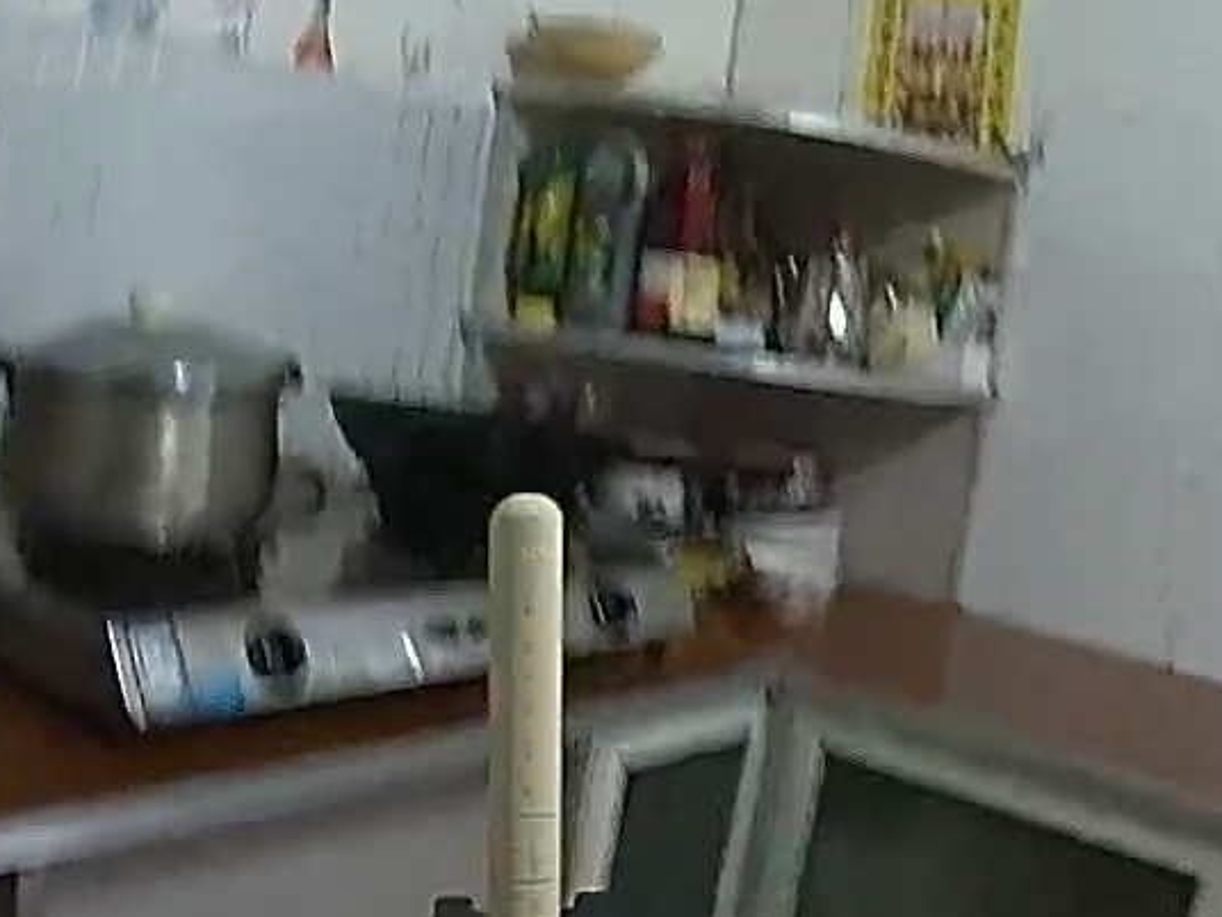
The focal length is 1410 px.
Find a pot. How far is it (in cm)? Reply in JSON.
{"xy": [133, 423], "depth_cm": 108.8}
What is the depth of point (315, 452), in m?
1.690
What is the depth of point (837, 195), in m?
1.939
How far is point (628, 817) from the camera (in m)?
1.388
